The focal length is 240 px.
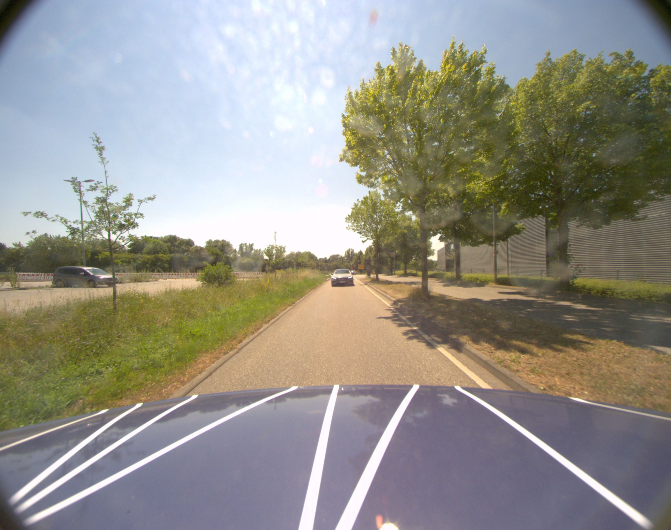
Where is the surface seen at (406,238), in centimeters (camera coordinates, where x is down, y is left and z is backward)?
(-416, -1011, -3404)

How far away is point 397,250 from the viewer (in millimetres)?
39836

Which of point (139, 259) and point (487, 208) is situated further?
point (139, 259)

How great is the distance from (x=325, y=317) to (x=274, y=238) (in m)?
15.2

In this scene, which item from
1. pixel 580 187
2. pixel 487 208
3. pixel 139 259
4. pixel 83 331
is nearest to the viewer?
pixel 83 331

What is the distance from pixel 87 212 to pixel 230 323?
14.7 ft

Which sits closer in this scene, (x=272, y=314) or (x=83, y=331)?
(x=83, y=331)

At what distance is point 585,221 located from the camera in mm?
11207

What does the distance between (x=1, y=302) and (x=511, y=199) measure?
86.2 ft

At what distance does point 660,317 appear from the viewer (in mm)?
5924

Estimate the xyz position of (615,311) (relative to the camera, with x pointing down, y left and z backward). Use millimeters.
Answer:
(1255, -7910, -6697)

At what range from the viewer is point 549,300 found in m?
8.62

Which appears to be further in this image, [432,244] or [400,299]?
[432,244]

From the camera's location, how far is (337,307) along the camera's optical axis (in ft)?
30.0

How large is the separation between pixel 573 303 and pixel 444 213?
11401 millimetres

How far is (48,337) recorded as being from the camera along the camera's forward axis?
417 centimetres

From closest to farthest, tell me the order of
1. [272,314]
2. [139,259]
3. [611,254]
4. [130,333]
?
[130,333] < [272,314] < [611,254] < [139,259]

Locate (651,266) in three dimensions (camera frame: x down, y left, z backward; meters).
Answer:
(-0.06, -21.36, -15.97)

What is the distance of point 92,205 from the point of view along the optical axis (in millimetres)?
5883

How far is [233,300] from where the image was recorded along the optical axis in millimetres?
9818

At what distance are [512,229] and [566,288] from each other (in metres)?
9.09

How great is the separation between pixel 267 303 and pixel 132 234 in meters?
5.49

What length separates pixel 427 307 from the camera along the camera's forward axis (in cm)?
767
